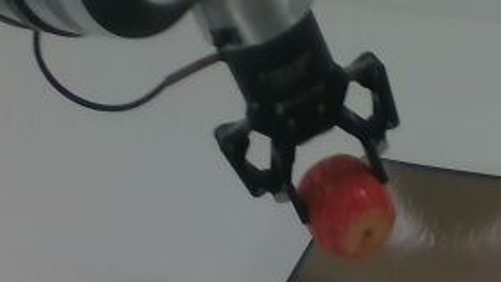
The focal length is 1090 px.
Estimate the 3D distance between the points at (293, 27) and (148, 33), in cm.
13.4
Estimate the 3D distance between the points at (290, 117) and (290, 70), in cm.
5.0
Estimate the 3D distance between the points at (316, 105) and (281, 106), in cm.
2.7
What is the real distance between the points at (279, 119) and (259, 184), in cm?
5.5
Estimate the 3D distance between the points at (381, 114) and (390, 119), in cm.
0.9
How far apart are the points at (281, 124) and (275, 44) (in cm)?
7.8
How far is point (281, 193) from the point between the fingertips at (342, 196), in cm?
5.6
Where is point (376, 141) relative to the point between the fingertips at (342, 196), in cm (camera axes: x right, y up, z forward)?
2.6, 4.7, -2.6
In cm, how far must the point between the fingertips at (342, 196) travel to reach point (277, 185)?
6.4
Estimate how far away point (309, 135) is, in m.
0.84
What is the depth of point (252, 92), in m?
0.80
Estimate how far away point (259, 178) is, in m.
0.84
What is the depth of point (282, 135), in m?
0.82
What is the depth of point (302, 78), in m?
0.79
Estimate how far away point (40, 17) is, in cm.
71.4
